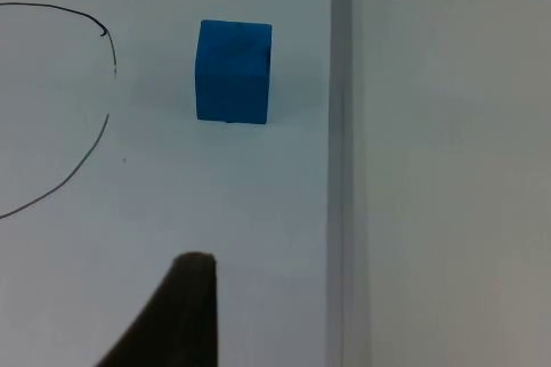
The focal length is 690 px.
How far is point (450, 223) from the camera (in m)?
0.429
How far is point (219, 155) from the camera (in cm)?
46.0
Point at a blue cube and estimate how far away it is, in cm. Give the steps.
Position in the image: (235, 49)
Opposite edges: (229, 122), (235, 22)
Size in pixels = sqrt((235 - 229)^2 + (122 - 22)^2) = 100 px
Real size: about 6.8 cm
Depth = focal length * real size / size in pixels = 690 * 6.8 / 100 = 46.9 cm
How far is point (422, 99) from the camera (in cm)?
49.8
